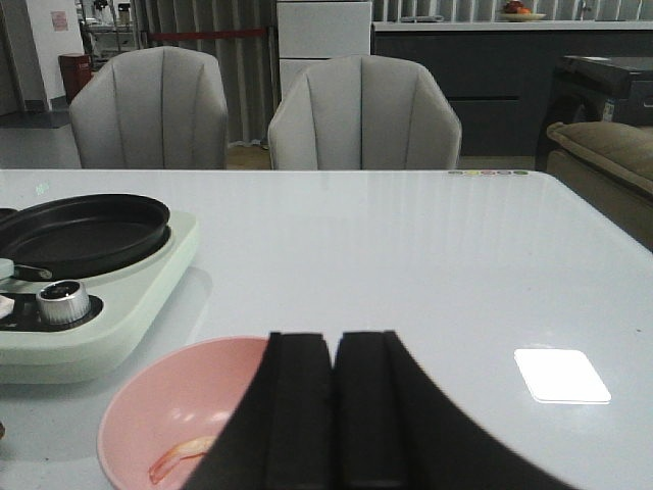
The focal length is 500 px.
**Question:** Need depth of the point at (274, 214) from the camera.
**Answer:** I'd say 72.3 cm.

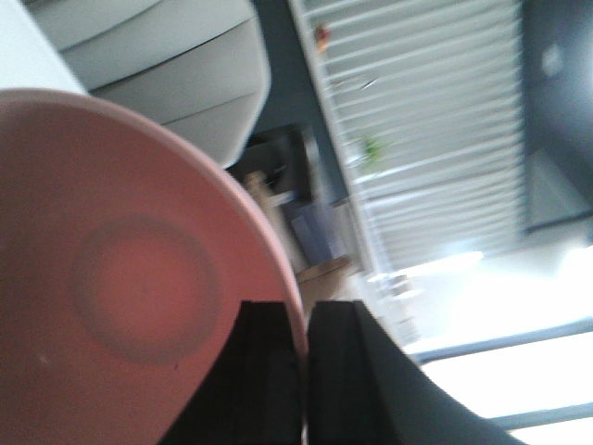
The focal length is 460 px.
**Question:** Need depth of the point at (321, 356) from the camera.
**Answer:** I'd say 9.3 cm.

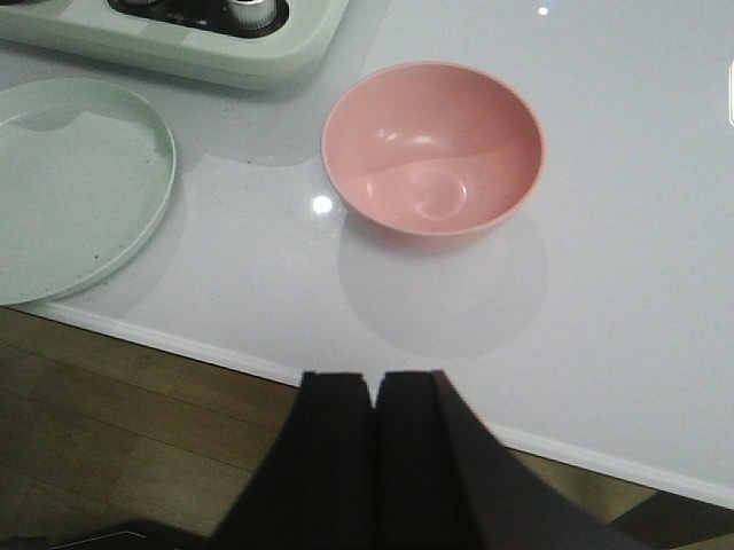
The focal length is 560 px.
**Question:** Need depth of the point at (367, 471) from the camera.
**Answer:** I'd say 8.1 cm.

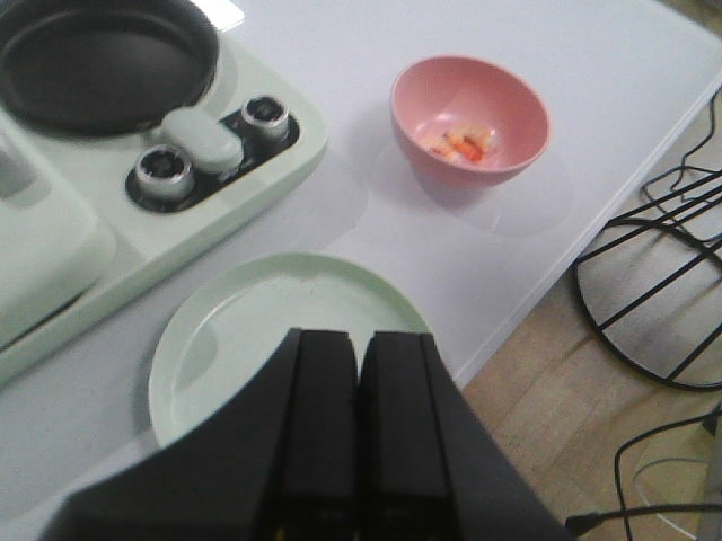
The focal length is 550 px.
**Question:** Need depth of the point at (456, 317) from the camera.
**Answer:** I'd say 41.6 cm.

